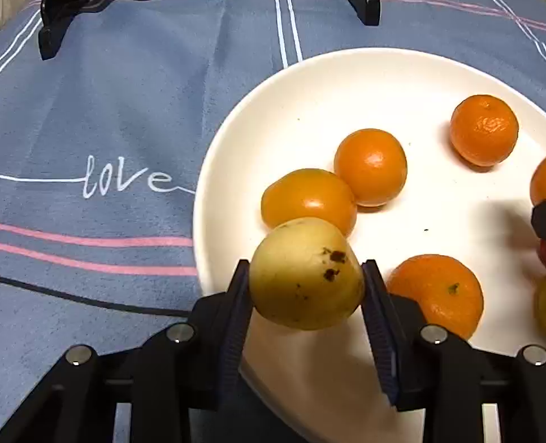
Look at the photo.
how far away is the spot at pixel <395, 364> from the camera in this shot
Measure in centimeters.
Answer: I'd say 7.3 cm.
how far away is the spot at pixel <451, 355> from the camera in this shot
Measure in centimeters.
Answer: I'd say 6.8 cm.
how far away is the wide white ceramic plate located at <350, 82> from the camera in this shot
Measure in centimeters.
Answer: I'd say 20.6 cm.
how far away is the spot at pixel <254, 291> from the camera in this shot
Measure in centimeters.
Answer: I'd say 10.9 cm.
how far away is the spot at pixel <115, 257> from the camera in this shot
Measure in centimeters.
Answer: I'd say 16.3 cm.
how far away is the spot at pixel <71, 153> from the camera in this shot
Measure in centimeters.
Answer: I'd say 19.5 cm.
